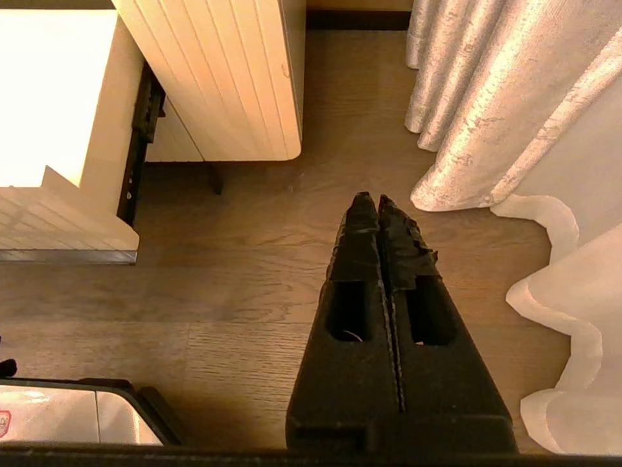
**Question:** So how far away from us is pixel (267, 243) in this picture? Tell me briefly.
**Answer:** Around 62.0 centimeters.

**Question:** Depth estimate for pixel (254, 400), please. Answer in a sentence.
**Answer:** It's roughly 53.9 centimeters from the lens.

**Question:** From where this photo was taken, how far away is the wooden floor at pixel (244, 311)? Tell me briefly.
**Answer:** About 58.5 centimeters.

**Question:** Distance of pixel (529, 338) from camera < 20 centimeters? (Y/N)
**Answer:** N

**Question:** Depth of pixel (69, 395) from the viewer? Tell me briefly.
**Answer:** Depth: 44.4 centimeters.

